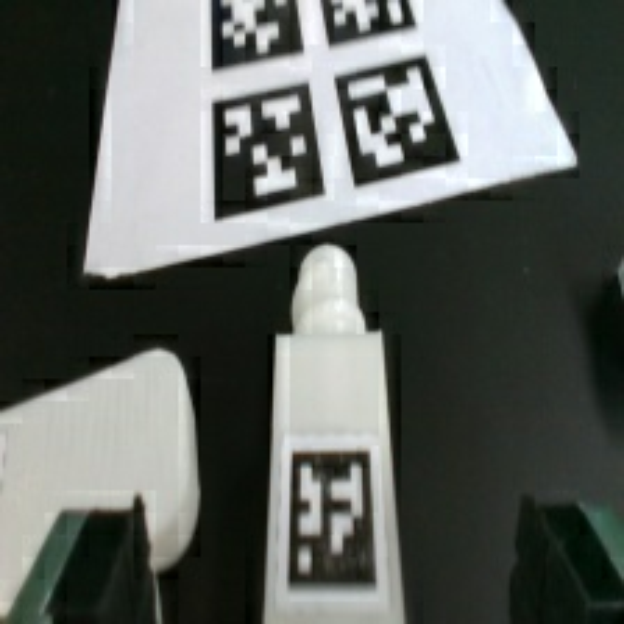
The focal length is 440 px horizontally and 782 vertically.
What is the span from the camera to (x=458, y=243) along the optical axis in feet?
0.587

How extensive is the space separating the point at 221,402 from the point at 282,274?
3.9 centimetres

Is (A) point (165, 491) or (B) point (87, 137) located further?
(B) point (87, 137)

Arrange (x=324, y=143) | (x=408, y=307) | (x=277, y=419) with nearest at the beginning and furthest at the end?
(x=277, y=419)
(x=408, y=307)
(x=324, y=143)

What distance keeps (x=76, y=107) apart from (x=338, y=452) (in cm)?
18.6

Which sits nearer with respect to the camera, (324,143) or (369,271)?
(369,271)

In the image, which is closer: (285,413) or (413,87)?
(285,413)

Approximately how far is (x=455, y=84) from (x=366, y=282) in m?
0.087

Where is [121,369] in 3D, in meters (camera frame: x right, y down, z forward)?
(-0.060, 0.011, 0.135)

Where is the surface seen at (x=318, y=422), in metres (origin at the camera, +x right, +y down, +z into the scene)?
(0.001, 0.017, 0.115)

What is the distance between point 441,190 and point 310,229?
0.189 ft

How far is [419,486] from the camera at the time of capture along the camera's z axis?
140 millimetres

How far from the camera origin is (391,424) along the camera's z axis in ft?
0.488

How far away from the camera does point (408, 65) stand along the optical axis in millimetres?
226

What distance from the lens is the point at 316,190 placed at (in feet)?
0.635

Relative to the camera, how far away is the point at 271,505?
108 millimetres

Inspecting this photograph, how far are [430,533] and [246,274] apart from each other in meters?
0.089

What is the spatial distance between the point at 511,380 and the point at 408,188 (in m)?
0.064

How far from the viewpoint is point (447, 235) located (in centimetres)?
18.1

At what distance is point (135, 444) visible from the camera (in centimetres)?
12.6

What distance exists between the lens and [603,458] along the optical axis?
0.465 feet

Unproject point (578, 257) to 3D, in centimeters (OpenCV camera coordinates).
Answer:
(10.3, -1.1, 17.4)

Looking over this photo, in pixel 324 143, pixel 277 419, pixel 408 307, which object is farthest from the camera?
pixel 324 143
